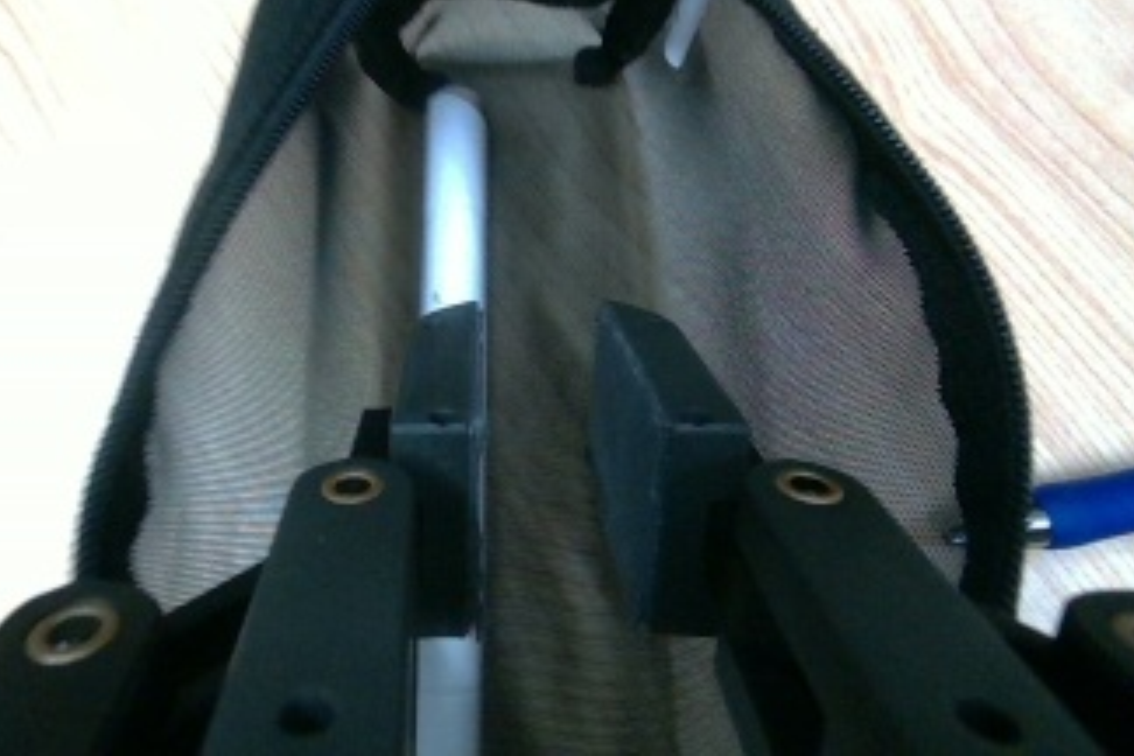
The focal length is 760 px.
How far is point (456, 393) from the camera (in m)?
0.083
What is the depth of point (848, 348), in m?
0.154
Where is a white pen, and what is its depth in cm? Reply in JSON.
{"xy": [456, 194], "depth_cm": 15.2}
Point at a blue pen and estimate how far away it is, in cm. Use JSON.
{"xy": [1118, 498], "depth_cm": 13.6}
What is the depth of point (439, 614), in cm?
8.1
